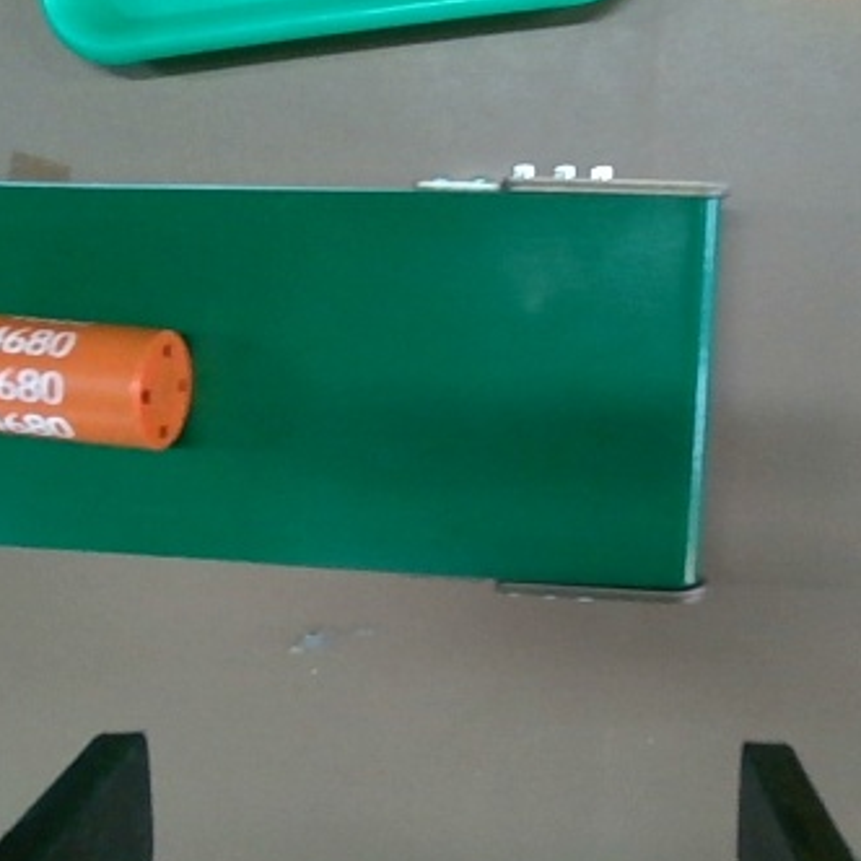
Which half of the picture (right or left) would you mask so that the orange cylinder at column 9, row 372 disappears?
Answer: left
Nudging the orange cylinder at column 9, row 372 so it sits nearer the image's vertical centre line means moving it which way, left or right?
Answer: right
